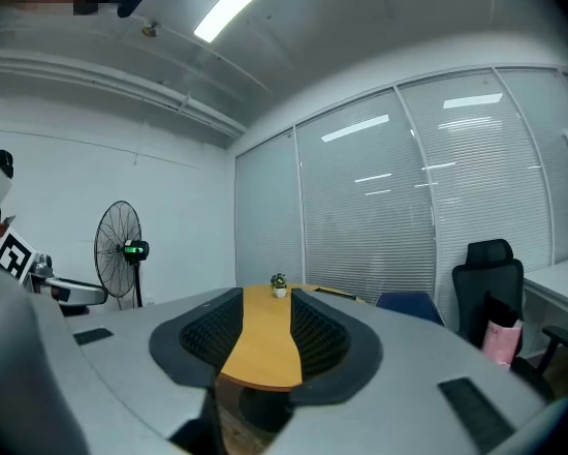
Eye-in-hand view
[request] Which is farther out, the point at (227, 221) or the point at (372, 300)?
[reply] the point at (227, 221)
[request] What distance is the point at (391, 248) from the camera at? Report lengths in centimeters. A rough figure will do.
[reply] ~109 cm
[request] What's the distance between the point at (132, 271) and the point at (391, 248)? Report lengths in centimeters. A rough figure will do.
[reply] ~210 cm
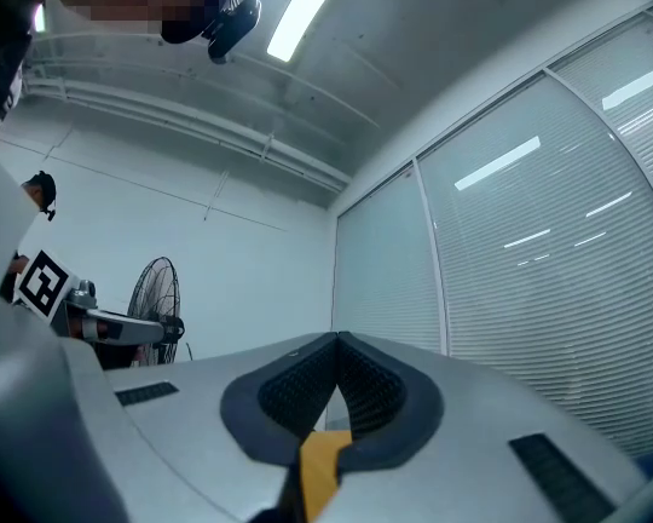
[request] Which is farther out, the point at (375, 180) or the point at (247, 185)?
[reply] the point at (247, 185)
[request] What distance is the point at (346, 317) from the camera at? Report lengths in centimeters. A rough figure will do.
[reply] ~158 cm
[request] What's the distance between the point at (315, 233) and the point at (247, 185)? Report lengths in centimeters. A rough figure will do.
[reply] ~101 cm
